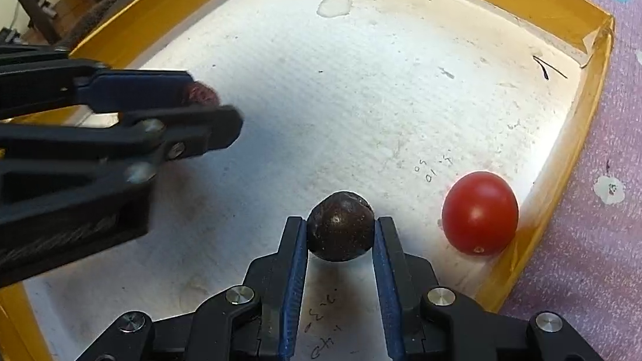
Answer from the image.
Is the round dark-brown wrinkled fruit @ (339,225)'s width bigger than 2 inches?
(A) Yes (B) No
(B) No
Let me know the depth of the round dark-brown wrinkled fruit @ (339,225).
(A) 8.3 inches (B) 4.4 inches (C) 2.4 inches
(B) 4.4 inches
